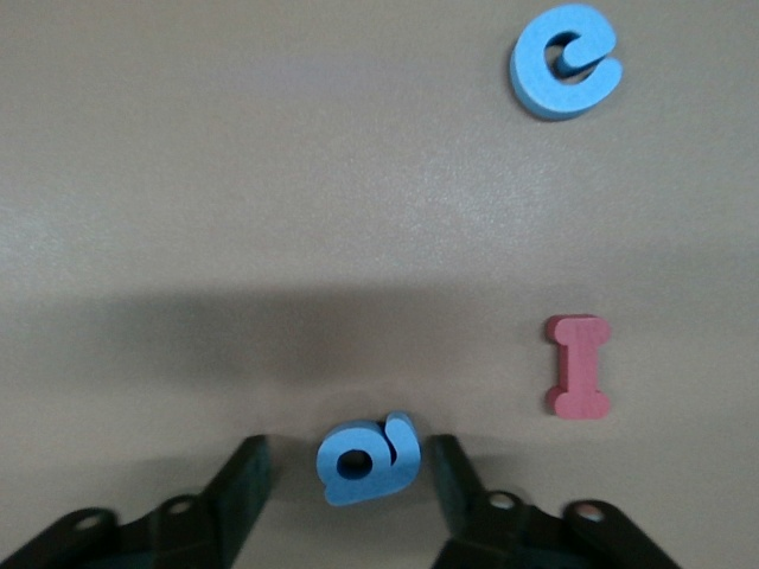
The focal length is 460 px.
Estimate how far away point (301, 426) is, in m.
0.15
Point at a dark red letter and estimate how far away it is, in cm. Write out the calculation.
Pixel: (578, 364)
Endpoints: (578, 314), (578, 419)
Size in the image = 419 − 314 = 105 px
True size ≈ 3.2 cm
Distance from the camera = focal length × true size ÷ size in the image = 460 × 3.2 ÷ 105 = 14.0 cm
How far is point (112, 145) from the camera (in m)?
0.14
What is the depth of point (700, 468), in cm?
14.8
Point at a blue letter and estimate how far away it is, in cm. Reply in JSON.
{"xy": [369, 458], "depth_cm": 14.8}
